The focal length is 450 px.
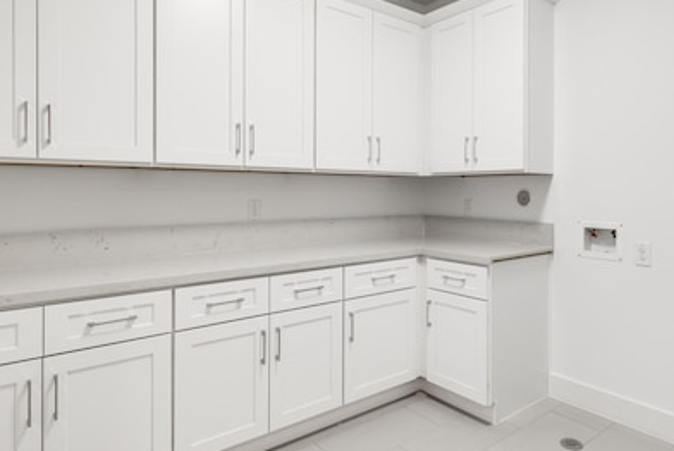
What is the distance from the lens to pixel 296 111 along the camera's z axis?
101 inches

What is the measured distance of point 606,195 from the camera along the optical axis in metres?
2.39

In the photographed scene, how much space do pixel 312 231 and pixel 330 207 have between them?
0.24 m

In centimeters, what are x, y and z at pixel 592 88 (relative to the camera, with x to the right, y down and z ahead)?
(151, -80, 242)

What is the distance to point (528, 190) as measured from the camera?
9.29 feet

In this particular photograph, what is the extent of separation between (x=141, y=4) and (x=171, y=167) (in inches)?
29.4

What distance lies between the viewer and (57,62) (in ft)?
6.41

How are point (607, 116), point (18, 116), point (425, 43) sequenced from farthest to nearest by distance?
1. point (425, 43)
2. point (607, 116)
3. point (18, 116)

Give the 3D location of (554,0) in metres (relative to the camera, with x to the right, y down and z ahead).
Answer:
(1.35, -1.39, 2.54)

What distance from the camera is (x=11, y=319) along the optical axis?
1744 millimetres

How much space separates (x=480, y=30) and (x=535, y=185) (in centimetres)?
104

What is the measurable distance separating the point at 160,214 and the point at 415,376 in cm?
174

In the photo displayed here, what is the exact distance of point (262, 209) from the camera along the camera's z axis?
2911mm

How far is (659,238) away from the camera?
7.13 feet

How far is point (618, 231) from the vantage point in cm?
235

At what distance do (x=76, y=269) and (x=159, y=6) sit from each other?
1.25 m

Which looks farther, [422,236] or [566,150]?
[422,236]

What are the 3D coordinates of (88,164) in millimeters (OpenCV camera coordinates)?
(-1025, -269, 2079)

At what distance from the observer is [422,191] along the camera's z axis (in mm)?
3725

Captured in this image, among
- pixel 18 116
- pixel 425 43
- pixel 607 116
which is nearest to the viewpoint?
pixel 18 116

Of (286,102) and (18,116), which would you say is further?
(286,102)

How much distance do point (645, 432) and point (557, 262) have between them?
1.00m
